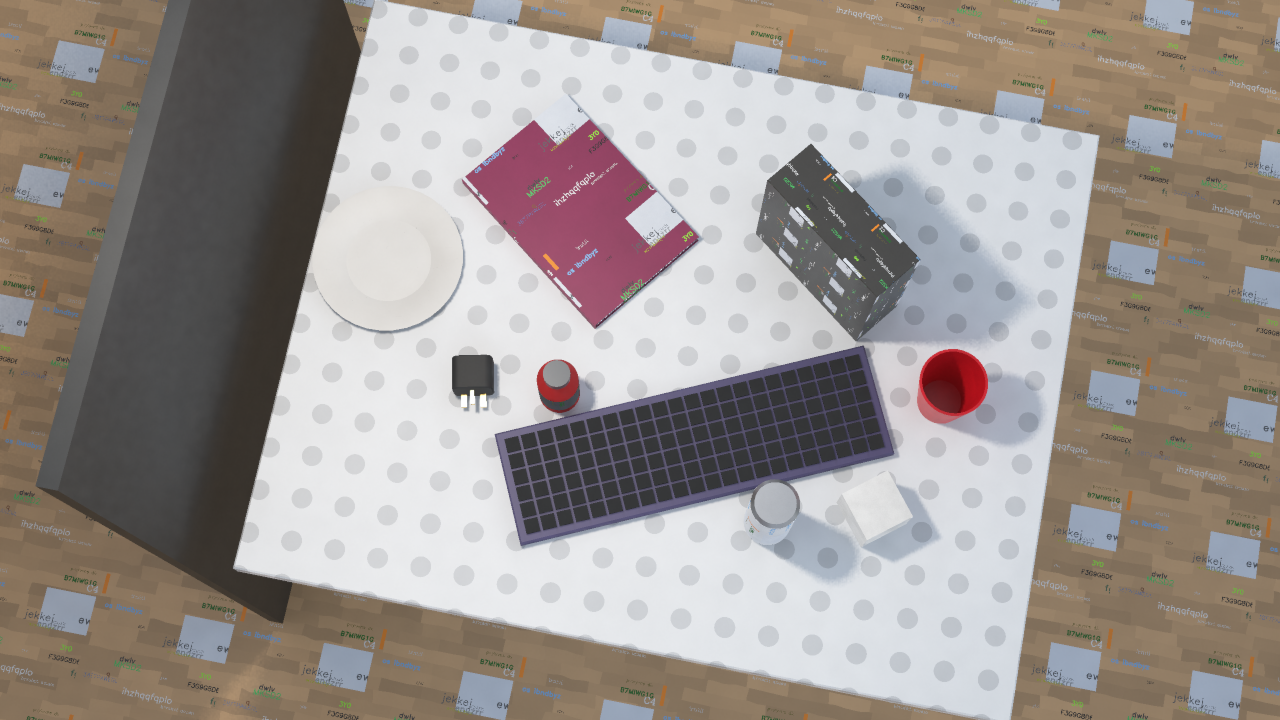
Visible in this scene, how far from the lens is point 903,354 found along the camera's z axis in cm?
225.4

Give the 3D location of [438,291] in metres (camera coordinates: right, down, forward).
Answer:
(-0.232, -0.079, 2.256)

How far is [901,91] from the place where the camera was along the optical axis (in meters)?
2.975

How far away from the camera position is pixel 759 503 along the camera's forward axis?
2.077 metres

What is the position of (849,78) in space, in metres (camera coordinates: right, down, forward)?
(0.319, -0.428, 2.980)

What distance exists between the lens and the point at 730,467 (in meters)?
2.208

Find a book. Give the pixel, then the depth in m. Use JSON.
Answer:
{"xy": [580, 210], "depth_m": 2.276}

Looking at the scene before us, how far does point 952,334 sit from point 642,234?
0.376m

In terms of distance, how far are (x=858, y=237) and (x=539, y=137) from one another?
431mm

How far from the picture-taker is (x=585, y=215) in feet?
7.463

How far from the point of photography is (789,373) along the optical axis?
2.231 metres

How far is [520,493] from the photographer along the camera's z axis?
2197mm

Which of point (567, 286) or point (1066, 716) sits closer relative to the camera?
point (567, 286)

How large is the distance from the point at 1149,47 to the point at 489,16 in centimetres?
101.0

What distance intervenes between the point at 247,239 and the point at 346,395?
0.213 meters

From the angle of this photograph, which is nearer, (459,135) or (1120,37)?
(459,135)

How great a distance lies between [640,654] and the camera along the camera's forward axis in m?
2.776

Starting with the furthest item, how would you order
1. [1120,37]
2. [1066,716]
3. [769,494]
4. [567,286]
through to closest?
1. [1120,37]
2. [1066,716]
3. [567,286]
4. [769,494]

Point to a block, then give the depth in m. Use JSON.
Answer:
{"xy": [874, 508], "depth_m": 2.154}
